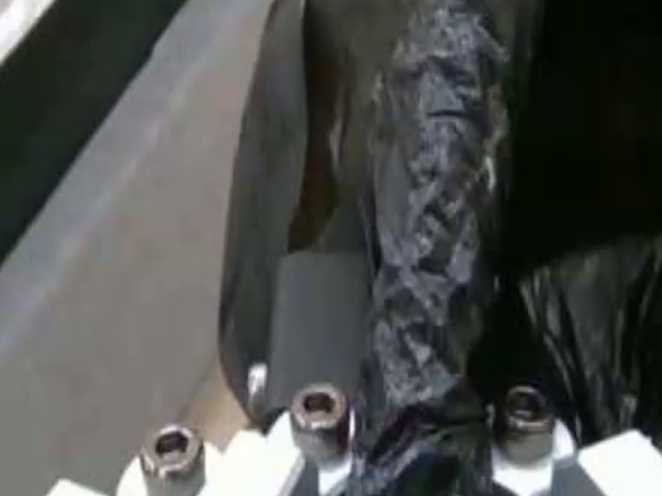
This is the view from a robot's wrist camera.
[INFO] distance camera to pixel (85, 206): 46.0 cm
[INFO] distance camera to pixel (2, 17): 36.6 cm
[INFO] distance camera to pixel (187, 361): 56.4 cm
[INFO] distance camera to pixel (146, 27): 52.6 cm
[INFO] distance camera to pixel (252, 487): 8.7 cm
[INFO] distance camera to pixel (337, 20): 14.5 cm
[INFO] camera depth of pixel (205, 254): 57.3 cm
